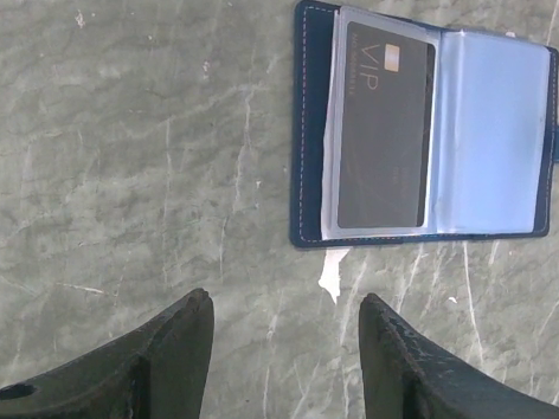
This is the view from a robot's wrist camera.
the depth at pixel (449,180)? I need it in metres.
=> about 0.243m
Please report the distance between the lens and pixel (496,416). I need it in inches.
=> about 2.4in
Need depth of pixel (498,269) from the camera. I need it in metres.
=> about 0.274m
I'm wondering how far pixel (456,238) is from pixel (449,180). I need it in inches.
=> about 1.4in
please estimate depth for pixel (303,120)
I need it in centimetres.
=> about 21.4cm
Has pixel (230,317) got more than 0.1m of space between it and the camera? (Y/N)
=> Y
